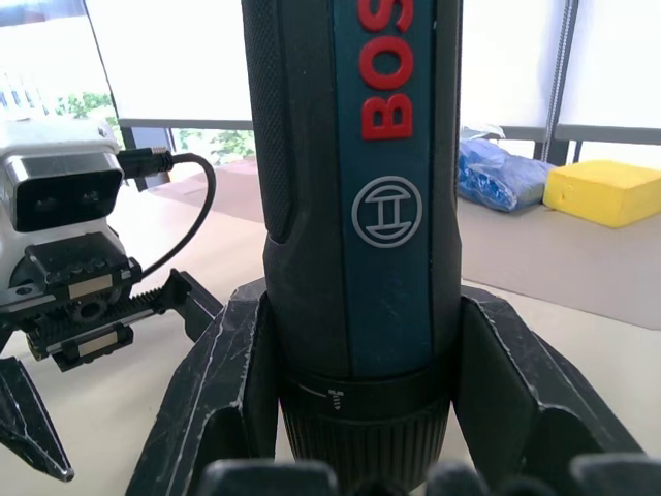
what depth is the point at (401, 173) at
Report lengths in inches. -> 2.5 inches
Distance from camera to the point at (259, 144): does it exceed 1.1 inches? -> yes
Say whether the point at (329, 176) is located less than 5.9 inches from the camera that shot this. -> yes
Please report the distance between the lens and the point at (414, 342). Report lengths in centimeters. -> 7.2 centimeters
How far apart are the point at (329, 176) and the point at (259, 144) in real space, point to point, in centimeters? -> 1.4 centimeters
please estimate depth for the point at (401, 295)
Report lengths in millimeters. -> 69 millimeters
